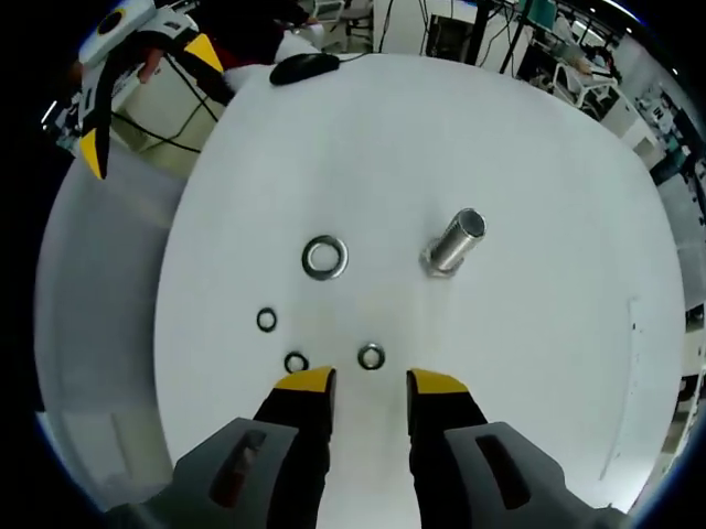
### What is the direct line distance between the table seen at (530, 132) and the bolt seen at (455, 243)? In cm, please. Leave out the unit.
27.1

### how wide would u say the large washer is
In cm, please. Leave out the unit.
3.6

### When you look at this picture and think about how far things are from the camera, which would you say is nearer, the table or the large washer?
large washer

